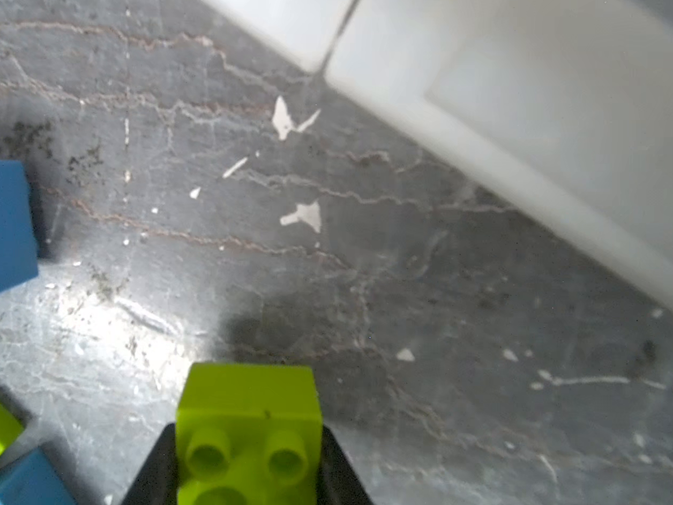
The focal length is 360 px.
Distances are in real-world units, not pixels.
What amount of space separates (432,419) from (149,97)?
0.12m

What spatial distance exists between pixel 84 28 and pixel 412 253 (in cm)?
10.5

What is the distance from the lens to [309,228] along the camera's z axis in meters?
0.10

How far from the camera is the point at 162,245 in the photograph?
0.311 feet

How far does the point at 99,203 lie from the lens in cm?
9.0

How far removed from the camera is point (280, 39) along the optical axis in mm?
61

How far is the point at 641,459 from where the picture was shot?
123 mm

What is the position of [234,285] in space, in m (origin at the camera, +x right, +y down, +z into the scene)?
(-0.030, 0.009, 0.100)

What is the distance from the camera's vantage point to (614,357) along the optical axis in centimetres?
11.6

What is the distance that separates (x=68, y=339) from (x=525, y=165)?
12.3 centimetres

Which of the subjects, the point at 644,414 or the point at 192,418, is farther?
the point at 644,414

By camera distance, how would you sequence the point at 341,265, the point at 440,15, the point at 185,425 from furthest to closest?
1. the point at 341,265
2. the point at 185,425
3. the point at 440,15

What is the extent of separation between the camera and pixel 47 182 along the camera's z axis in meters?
0.09

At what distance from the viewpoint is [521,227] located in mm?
105

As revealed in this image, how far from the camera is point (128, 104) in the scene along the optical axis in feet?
0.28

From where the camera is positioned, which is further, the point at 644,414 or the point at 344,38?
the point at 644,414

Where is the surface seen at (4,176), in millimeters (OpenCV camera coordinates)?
(-85, -18, 74)

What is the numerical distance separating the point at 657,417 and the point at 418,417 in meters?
0.06

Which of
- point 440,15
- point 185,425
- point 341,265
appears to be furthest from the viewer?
point 341,265

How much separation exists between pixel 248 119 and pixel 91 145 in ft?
0.15

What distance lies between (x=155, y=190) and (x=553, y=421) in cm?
12.5

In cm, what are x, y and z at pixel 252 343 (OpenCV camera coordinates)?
(-2.5, 2.5, 10.4)

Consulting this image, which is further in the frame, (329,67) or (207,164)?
(207,164)
